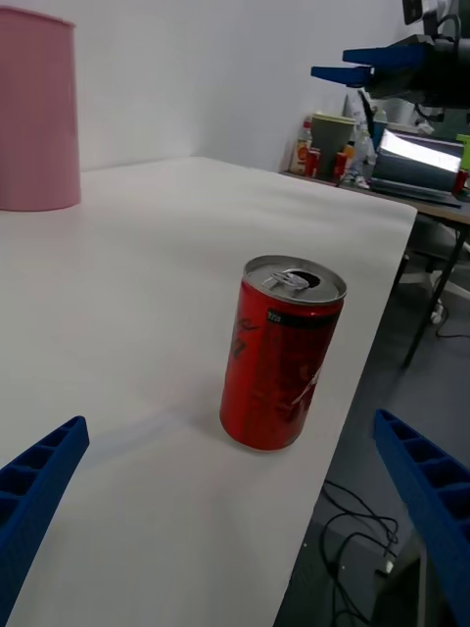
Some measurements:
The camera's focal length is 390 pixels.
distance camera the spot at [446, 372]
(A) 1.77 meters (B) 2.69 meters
A
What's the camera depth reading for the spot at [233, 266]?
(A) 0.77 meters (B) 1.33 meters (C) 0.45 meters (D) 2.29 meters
C
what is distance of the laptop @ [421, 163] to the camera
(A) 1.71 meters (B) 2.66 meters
A
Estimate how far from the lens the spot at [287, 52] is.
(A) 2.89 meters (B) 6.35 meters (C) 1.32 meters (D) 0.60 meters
C
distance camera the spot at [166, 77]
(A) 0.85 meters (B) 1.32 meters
A
